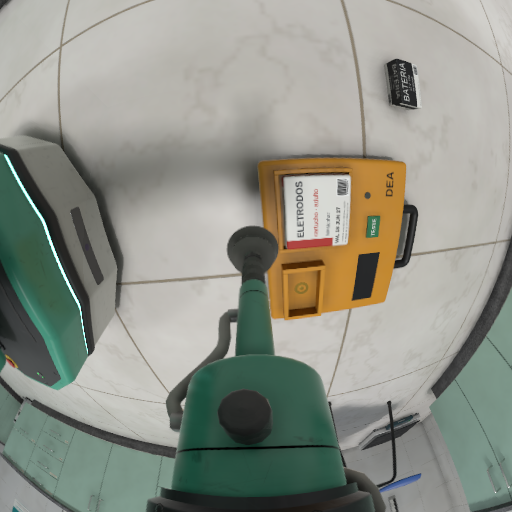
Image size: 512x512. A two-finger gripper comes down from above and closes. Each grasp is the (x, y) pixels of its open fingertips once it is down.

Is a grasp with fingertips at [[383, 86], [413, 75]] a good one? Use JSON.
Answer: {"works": true}

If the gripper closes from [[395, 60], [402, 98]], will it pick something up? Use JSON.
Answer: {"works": false, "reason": "finger_hits_object"}

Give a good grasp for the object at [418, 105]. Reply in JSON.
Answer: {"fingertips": [[384, 98], [417, 111]]}

